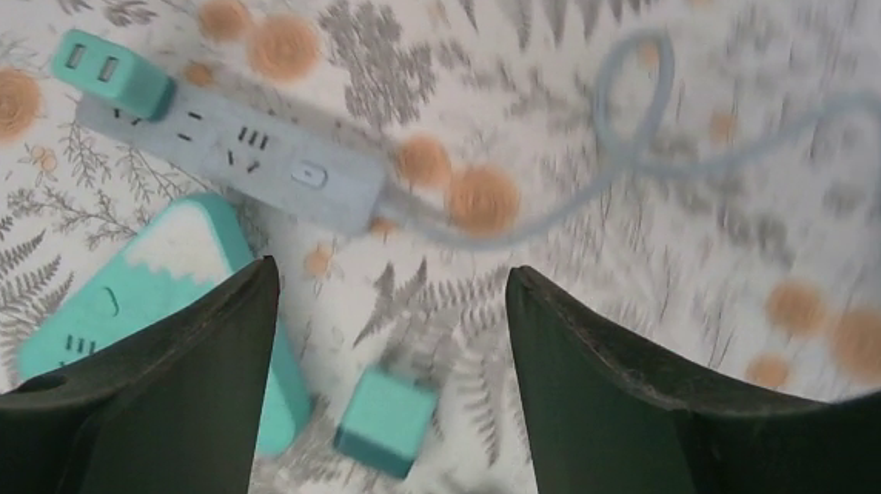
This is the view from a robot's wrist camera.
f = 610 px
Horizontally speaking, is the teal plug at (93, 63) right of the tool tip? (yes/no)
no
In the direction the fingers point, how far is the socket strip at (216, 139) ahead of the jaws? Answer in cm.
15.1 cm.
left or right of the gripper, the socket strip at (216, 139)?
It's left for the socket strip at (216, 139).
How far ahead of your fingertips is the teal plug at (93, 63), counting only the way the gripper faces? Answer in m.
Still 0.151 m.
